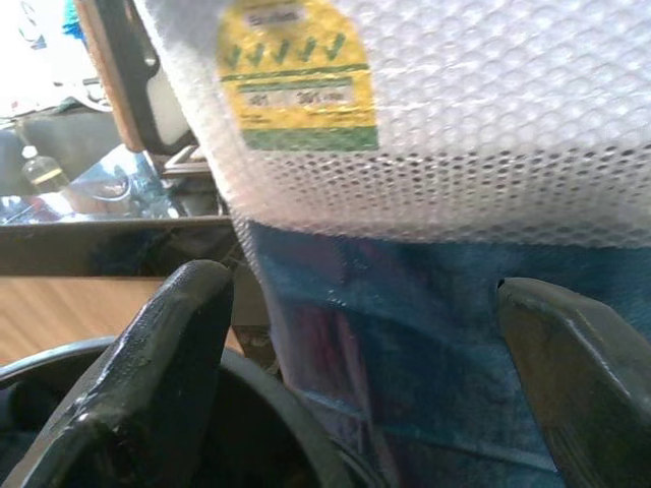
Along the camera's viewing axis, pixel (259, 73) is 21 cm out.
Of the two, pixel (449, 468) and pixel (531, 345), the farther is pixel (449, 468).
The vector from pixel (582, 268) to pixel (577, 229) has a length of 3 cm.
